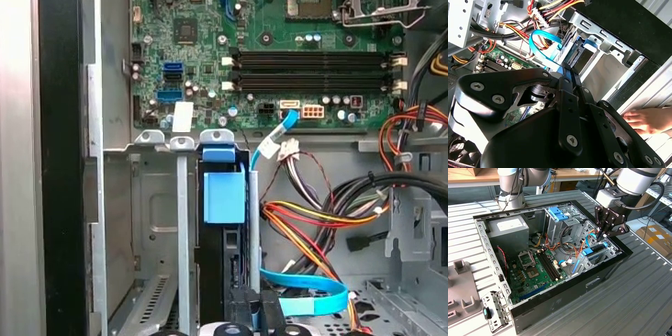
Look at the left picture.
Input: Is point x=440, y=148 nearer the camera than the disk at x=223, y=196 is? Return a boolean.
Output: False
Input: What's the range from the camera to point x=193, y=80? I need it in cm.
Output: Depth: 32.4 cm.
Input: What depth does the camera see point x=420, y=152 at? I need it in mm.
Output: Maybe 298 mm.
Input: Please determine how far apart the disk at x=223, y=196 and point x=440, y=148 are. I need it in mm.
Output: Roughly 189 mm.
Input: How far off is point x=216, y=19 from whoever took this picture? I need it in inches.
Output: It's 12.7 in away.
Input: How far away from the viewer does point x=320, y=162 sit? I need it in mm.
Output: Its depth is about 341 mm.
